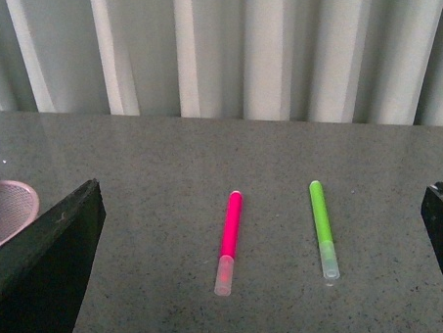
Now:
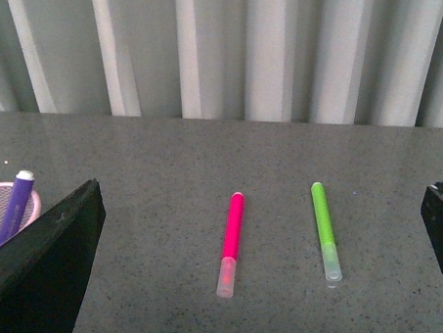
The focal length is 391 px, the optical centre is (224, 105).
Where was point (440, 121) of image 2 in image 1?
[439, 120]
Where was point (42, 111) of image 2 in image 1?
[41, 110]
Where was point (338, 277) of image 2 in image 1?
[336, 275]
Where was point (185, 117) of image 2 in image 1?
[183, 115]
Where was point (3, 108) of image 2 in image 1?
[1, 107]
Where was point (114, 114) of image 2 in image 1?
[113, 113]
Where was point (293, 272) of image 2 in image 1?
[291, 270]
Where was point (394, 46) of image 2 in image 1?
[392, 44]
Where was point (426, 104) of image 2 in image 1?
[425, 102]
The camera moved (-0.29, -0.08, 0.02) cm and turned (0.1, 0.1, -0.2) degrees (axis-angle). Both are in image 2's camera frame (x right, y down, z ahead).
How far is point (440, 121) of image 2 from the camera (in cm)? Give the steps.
In image 1: (439, 120)
Lens distortion: small
With the camera's turn undone = (439, 120) rotated by (-0.1, -0.1, 0.2) degrees = (438, 121)
Parallax in x = 438 - 440 = -2 px, too small to triangulate
Estimated depth ≈ 63.7 cm
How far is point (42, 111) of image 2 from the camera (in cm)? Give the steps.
In image 1: (41, 110)
Lens distortion: small
With the camera's turn undone = (41, 110) rotated by (-0.1, -0.1, 0.2) degrees = (40, 110)
Parallax in x = 40 - 42 = -2 px, too small to triangulate
Estimated depth ≈ 68.7 cm
